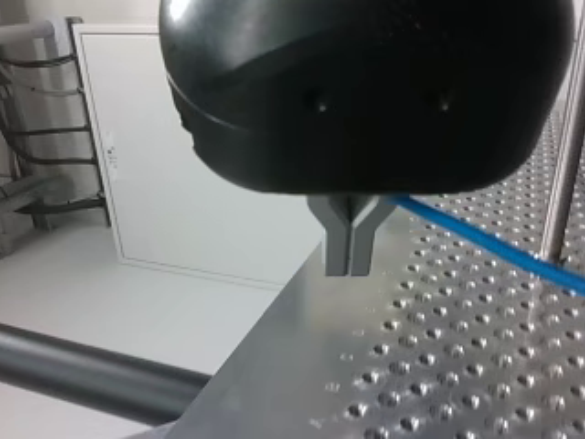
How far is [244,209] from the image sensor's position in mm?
1541

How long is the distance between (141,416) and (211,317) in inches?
48.59

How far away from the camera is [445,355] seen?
0.789 feet

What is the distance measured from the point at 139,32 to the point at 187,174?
38.3cm

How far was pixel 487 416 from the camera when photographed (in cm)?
20.6

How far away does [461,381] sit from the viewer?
0.225 meters

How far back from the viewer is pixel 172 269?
1.728 meters

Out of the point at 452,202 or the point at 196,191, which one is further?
the point at 196,191

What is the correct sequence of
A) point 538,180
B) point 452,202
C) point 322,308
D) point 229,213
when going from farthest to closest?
point 229,213 → point 538,180 → point 452,202 → point 322,308

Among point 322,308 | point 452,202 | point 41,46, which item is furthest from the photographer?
point 41,46

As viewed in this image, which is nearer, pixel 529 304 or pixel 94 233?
pixel 529 304

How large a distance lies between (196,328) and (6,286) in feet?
2.102

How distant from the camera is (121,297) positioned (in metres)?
1.584

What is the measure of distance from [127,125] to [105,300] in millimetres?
496

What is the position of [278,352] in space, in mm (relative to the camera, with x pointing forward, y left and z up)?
(245, 6, -59)

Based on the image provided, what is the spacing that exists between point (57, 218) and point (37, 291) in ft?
1.589

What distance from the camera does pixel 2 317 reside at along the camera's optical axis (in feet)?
4.958

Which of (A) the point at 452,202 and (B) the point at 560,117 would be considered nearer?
(A) the point at 452,202

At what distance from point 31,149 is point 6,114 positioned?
0.473 feet

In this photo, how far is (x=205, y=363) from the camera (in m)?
1.310

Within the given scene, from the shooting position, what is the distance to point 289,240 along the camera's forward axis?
1.527 metres

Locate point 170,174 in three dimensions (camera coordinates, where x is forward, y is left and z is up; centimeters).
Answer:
(158.8, 34.4, 12.7)

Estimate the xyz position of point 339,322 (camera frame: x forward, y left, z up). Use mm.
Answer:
(265, -22, -50)
